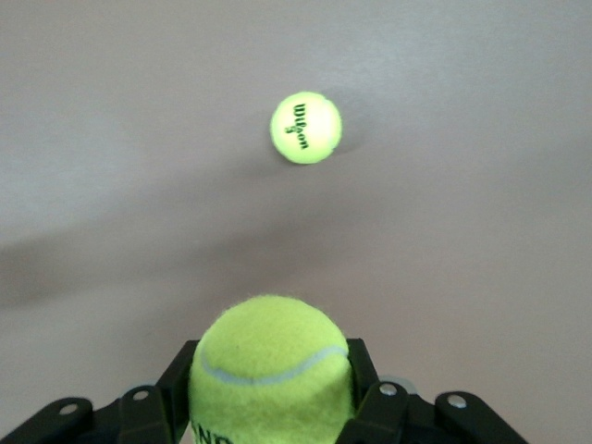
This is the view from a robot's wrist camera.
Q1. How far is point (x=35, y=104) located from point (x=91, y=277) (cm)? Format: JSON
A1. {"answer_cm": 21.0}

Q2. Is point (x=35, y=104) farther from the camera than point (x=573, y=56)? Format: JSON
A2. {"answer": true}

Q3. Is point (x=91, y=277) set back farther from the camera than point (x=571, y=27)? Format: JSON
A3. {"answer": true}

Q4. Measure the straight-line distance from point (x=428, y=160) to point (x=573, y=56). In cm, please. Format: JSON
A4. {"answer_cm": 16.0}

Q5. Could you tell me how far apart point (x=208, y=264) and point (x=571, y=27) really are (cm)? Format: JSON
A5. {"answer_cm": 44.3}

